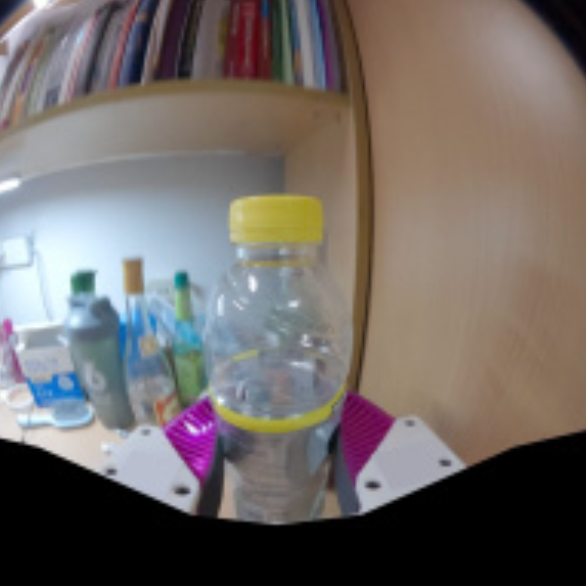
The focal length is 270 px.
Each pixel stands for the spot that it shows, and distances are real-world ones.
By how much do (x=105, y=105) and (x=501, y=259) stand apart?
386 mm

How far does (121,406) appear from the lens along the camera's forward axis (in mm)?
335

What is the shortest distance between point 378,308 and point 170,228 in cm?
50.2

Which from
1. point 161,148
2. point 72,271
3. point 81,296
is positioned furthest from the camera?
point 72,271

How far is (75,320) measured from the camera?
278mm

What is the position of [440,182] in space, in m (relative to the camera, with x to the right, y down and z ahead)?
(0.126, -0.091, 0.187)

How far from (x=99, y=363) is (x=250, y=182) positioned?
0.515 m

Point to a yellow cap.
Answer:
(277,222)

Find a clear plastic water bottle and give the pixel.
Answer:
[277, 339]

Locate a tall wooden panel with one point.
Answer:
(470, 185)

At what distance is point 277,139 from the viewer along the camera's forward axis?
394mm

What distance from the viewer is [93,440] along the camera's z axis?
288 mm

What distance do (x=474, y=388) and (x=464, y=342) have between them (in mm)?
39

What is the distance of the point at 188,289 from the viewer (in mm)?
379

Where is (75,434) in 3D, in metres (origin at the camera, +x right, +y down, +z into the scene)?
(-0.361, 0.248, 0.282)

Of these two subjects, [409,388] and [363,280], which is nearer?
[409,388]

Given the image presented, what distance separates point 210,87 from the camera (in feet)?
0.674

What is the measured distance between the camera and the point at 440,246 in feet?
0.655

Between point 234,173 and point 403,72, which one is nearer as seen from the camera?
point 403,72

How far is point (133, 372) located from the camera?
314mm
